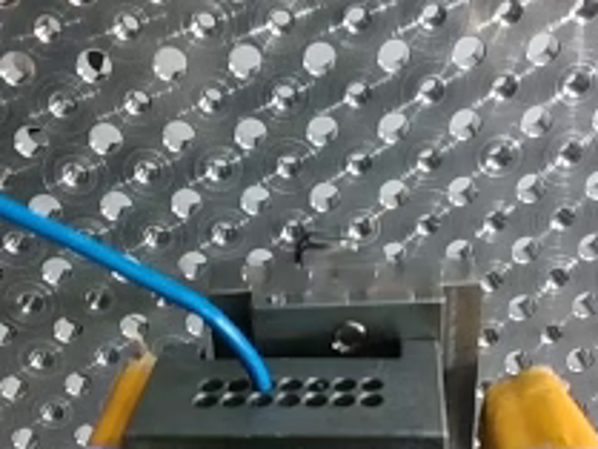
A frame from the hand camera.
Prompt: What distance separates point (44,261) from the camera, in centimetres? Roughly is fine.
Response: 26 centimetres

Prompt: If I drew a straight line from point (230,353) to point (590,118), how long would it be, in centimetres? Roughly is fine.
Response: 15 centimetres

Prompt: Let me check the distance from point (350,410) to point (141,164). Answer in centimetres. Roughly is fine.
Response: 14 centimetres

